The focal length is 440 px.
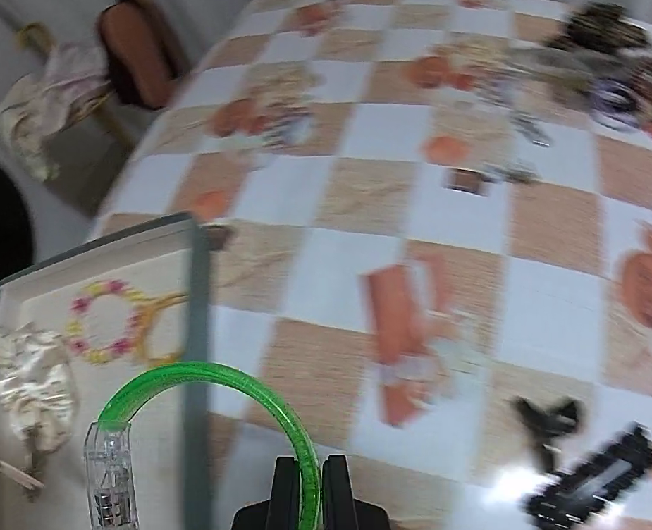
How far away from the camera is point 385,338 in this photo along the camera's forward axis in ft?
0.786

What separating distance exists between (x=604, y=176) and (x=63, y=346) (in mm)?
412

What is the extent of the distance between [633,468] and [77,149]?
1.457 metres

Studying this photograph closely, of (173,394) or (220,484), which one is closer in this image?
(220,484)

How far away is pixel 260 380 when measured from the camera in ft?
0.802

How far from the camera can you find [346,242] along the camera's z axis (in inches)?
10.98

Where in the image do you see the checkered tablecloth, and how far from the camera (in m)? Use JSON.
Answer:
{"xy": [459, 220], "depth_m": 0.268}

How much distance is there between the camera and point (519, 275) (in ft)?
0.786

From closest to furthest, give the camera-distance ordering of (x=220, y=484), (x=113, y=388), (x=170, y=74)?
(x=220, y=484)
(x=113, y=388)
(x=170, y=74)

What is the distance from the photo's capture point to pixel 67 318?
0.991 ft

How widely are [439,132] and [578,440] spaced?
9.09 inches

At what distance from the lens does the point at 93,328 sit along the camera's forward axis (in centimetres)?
28.7

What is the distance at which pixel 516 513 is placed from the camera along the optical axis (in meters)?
0.175

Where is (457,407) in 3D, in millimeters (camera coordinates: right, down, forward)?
(69, 72, 211)

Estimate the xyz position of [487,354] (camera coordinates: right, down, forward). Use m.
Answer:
(0.088, 0.046, 0.221)

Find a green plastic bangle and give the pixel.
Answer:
(206, 375)

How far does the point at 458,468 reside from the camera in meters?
0.194

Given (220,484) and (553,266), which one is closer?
(220,484)

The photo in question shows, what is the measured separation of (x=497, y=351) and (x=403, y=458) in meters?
0.078
